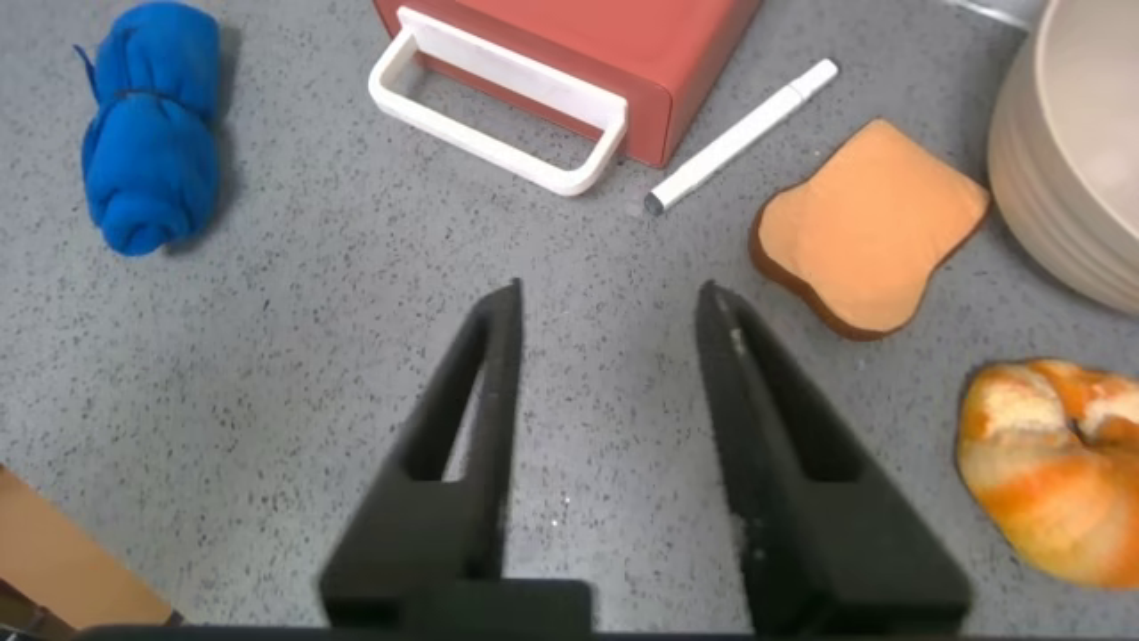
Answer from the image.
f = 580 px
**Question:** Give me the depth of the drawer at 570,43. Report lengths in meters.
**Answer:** About 0.289 m.

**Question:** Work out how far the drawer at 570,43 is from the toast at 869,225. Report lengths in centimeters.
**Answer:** About 18.5 cm.

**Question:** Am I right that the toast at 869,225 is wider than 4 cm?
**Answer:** Yes.

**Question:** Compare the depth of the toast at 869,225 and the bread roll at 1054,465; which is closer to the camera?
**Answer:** The bread roll.

